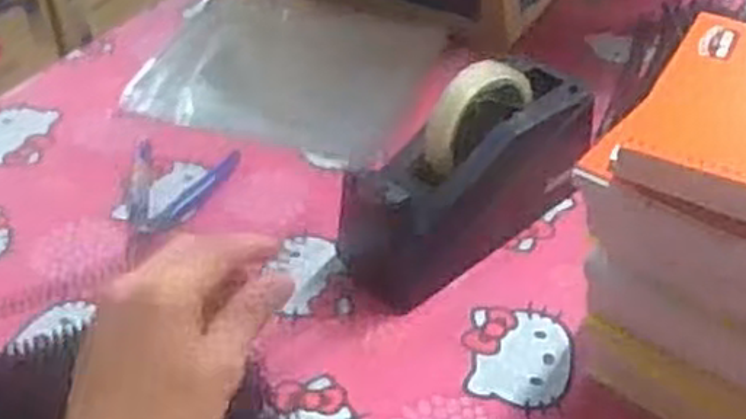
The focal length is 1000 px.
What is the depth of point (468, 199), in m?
0.697
